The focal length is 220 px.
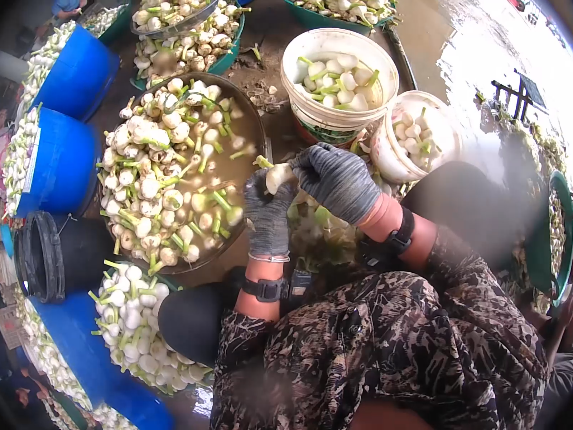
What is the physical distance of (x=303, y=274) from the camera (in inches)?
13.32

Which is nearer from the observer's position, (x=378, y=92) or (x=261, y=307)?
(x=261, y=307)

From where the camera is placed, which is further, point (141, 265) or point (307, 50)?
point (141, 265)

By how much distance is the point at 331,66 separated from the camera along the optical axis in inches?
20.60

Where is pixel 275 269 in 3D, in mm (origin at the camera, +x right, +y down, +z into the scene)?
(-16, 82, 327)

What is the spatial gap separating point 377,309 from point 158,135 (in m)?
0.59

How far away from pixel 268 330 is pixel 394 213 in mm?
255

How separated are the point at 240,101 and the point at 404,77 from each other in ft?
2.31

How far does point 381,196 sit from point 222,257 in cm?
66.4

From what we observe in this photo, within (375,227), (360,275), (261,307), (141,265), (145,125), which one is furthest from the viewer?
(141,265)

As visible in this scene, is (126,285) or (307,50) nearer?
(307,50)

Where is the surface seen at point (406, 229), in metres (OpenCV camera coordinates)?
(0.166, 0.020, 0.273)

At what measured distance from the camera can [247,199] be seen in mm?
331

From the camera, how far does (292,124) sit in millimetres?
727

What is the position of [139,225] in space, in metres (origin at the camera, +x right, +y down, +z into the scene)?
(-0.396, 0.027, 0.500)

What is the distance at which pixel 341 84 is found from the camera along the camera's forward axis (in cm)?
50.5

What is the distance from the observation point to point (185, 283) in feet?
2.50

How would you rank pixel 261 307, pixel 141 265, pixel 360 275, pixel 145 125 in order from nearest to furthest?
1. pixel 261 307
2. pixel 360 275
3. pixel 145 125
4. pixel 141 265

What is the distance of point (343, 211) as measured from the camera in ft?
0.93

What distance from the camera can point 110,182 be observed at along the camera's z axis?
1.590 ft

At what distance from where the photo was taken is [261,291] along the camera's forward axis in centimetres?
31.1

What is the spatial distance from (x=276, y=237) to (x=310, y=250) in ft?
1.19

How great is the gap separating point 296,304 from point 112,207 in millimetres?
602
